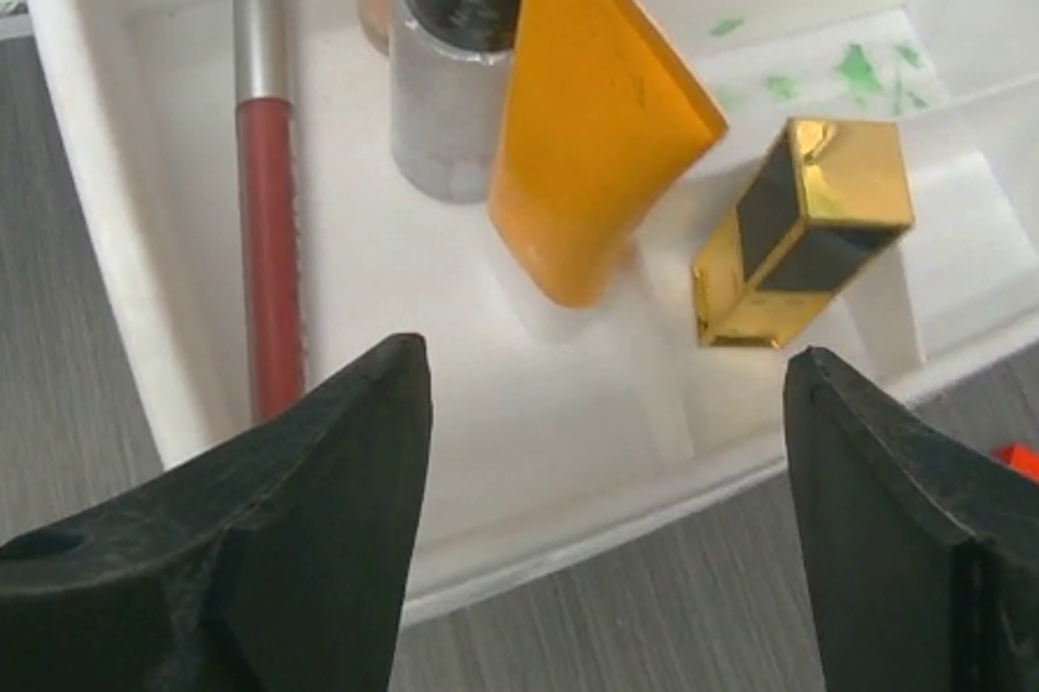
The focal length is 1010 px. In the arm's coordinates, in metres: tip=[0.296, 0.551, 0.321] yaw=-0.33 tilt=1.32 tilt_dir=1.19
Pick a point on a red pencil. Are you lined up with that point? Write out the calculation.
Red pencil: at (269, 220)
Going straight down, the gripper lands at: (525, 492)
Error right in the picture: about -0.063 m
Error up in the picture: about 0.058 m
Picture right, in the arm's axes = (cos(yaw), sin(yaw)) = (cos(-0.33), sin(-0.33)) = (0.946, -0.324)
Picture up, in the arm's axes = (-sin(yaw), cos(yaw)) = (0.324, 0.946)
Move = error right * picture right + error up * picture up = -0.063 * (0.946, -0.324) + 0.058 * (0.324, 0.946) = (-0.041, 0.075) m
Goal = tip + move = (0.296, 0.551) + (-0.041, 0.075) = (0.255, 0.626) m
Length of the move = sqrt((-0.041)^2 + 0.075^2) = 0.085 m
Lined up (within 0.02 m)? 0.085 >= 0.02, so no
